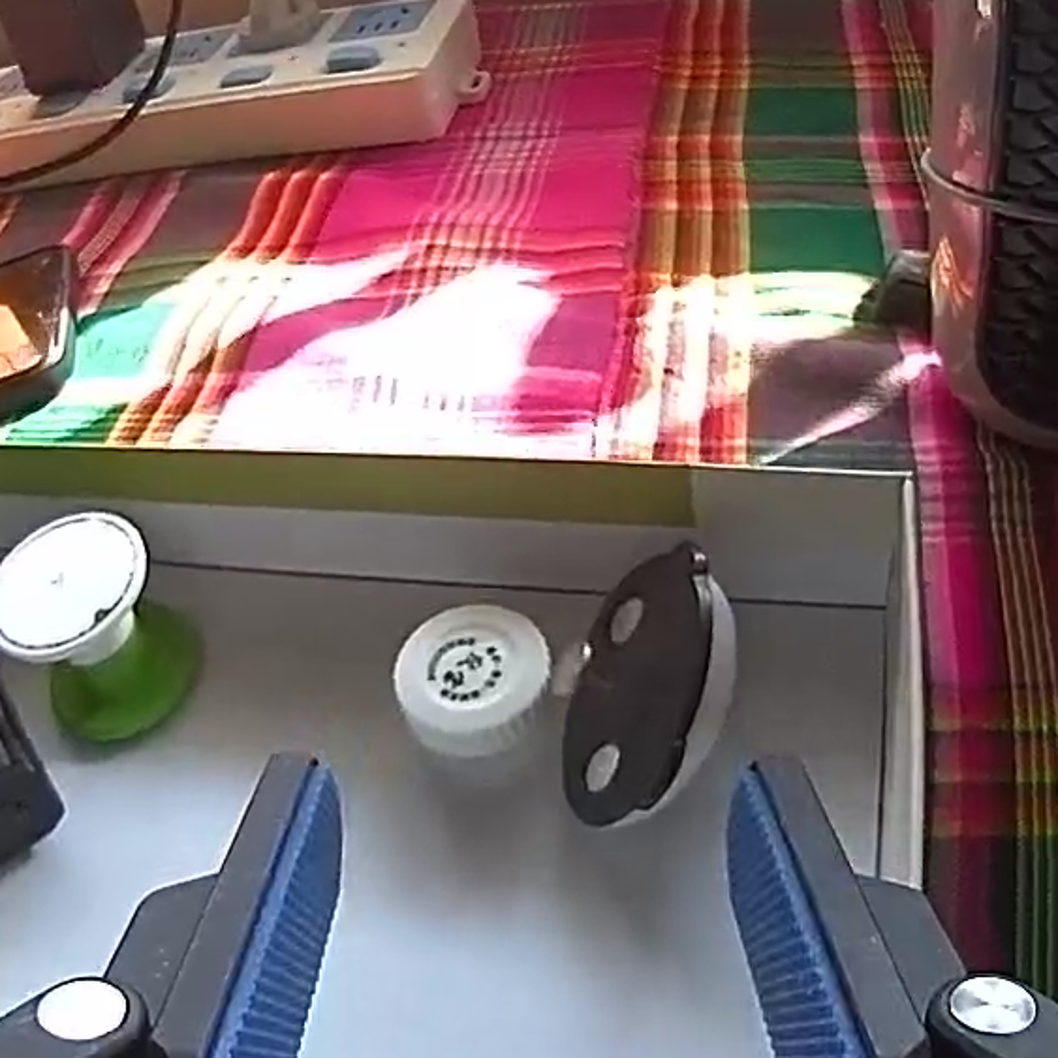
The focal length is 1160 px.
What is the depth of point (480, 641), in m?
0.19
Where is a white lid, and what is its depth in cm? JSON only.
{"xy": [87, 617], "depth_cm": 19.5}
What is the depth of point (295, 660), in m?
0.22
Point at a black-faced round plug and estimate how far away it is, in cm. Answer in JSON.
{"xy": [645, 690], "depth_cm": 17.6}
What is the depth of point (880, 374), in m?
0.25
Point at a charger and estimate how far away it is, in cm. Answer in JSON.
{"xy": [66, 4], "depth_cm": 37.4}
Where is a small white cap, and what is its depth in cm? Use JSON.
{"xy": [468, 683], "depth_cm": 18.9}
